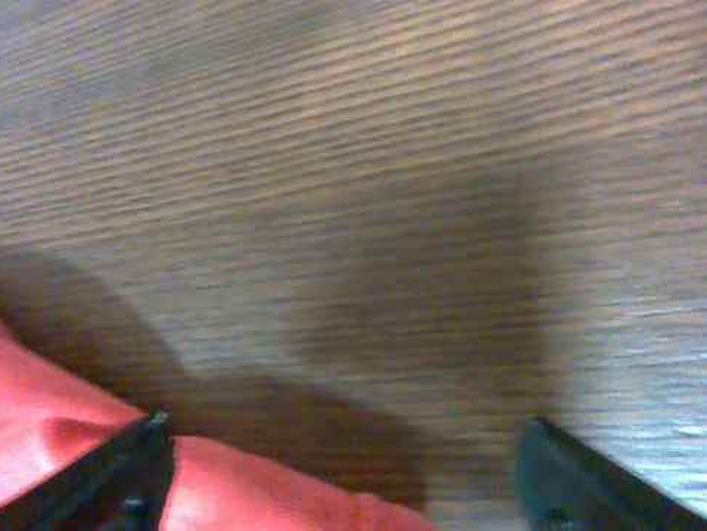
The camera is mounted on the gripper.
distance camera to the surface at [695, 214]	9.3 centimetres.
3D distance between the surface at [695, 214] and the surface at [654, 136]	1.7 centimetres.
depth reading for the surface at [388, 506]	10.8 centimetres.
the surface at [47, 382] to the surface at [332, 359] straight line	7.4 centimetres.
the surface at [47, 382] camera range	12.0 centimetres.
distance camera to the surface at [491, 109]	10.3 centimetres.
